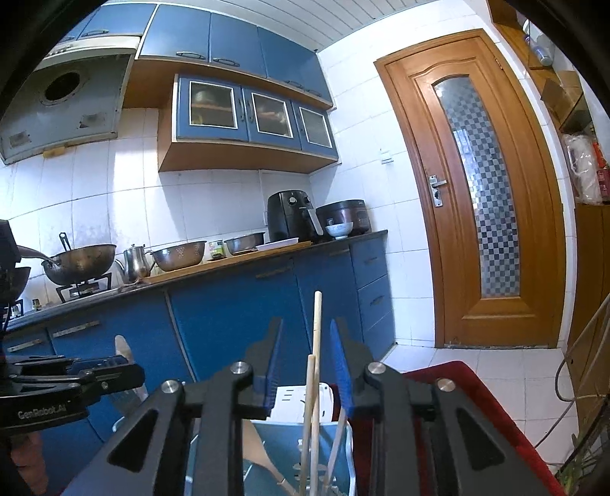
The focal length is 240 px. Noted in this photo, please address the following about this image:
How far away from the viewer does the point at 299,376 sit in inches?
33.96

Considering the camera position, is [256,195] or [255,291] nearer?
[255,291]

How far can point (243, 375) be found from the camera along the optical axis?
73 millimetres

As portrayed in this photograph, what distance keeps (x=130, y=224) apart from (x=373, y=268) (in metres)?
1.307

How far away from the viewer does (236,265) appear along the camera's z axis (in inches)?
27.71

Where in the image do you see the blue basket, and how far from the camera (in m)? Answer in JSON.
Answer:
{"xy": [275, 435], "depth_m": 0.134}

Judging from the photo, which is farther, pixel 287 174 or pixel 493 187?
pixel 287 174

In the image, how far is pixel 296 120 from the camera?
1.230 meters

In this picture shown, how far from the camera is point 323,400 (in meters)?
0.221

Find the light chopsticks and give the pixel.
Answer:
(317, 343)

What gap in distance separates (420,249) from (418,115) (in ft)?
2.709

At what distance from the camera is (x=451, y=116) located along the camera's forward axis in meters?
0.938

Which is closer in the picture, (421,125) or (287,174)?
(421,125)

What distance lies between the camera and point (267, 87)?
3.456 ft

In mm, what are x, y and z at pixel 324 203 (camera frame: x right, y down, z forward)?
(138, -455, 1698)

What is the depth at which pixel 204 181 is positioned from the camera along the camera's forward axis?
1.144 m

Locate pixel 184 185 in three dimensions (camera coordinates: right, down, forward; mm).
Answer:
(-640, -420, 1060)

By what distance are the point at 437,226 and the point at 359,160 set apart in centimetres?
67.4

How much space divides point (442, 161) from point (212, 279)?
128.5cm
